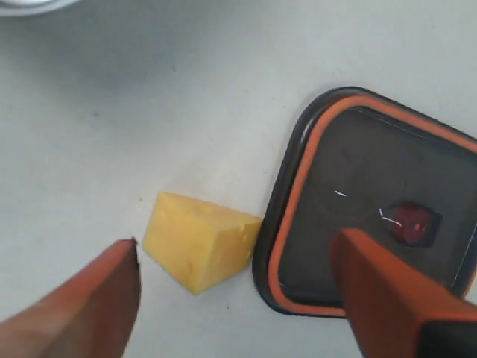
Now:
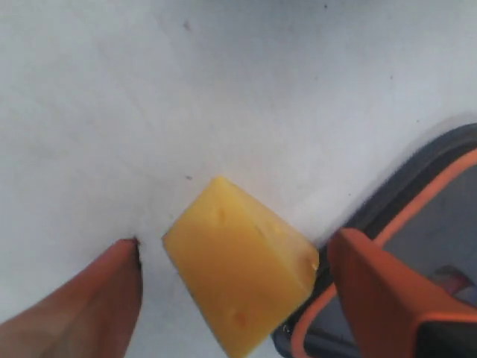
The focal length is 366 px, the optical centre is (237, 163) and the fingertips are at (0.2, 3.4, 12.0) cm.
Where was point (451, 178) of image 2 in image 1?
[319, 136]
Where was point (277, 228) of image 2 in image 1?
[206, 208]
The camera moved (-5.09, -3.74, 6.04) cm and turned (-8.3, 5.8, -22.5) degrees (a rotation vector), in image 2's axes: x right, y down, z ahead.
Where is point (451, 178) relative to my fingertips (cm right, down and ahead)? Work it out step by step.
Match in image 1: (319, 136)
Lens distortion: small
With the camera's turn undone = (319, 136) rotated by (8.3, -5.8, 22.5) degrees = (297, 111)
Shift in x = 297 - 451 = -154 px
Pixels from centre = 297 - 237 = 60 px
Depth = (focal length * move right - pixels from centre * move ahead) / shift = (366 * (-5.09) - 60 * 6.04) / (-154) = (-1862.94 - 362.4) / (-154) = -2225.34 / (-154) = 14.5 cm
Right of the camera = (x - centre x) * depth / focal length = (451 - 237) * 14.5 / 366 = 8.5 cm
Down from the camera = (y - centre y) * depth / focal length = (178 - 163) * 14.5 / 366 = 0.6 cm
Offset = (right, down, depth) - fingertips = (8.5, 0.6, 14.5) - (0.2, 3.4, 12.0) = (8.3, -2.8, 2.5) cm
Would closing now pinch that exact spot? no
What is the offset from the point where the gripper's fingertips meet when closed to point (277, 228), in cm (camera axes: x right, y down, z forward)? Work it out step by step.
Match in image 1: (206, 208)
Lens distortion: small
With the camera's turn undone = (206, 208) rotated by (8.3, -5.8, 22.5) degrees = (165, 134)
Shift in x = 165 - 277 = -112 px
Pixels from centre = 165 - 237 = -72 px
Depth = (focal length * move right - pixels from centre * move ahead) / shift = (366 * (-5.09) - (-72) * 6.04) / (-112) = (-1862.94 - (-434.88)) / (-112) = -1428.06 / (-112) = 12.8 cm
Right of the camera = (x - centre x) * depth / focal length = (277 - 237) * 12.8 / 366 = 1.4 cm
Down from the camera = (y - centre y) * depth / focal length = (228 - 163) * 12.8 / 366 = 2.3 cm
Offset = (right, down, depth) - fingertips = (1.4, 2.3, 12.8) - (0.2, 3.4, 12.0) = (1.2, -1.1, 0.8) cm
Would closing now pinch that exact spot? maybe
